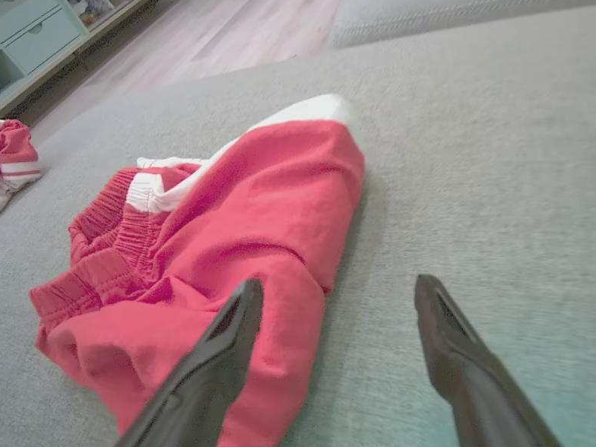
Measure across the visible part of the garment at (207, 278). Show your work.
True size ≈ 17.4 cm
Edges: (118, 426), (317, 97)
Size in the image = sqrt((317 - 118)^2 + (426 - 97)^2) = 385 px
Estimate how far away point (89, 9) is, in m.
2.159
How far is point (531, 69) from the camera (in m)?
0.234
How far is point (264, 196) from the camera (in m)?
0.168
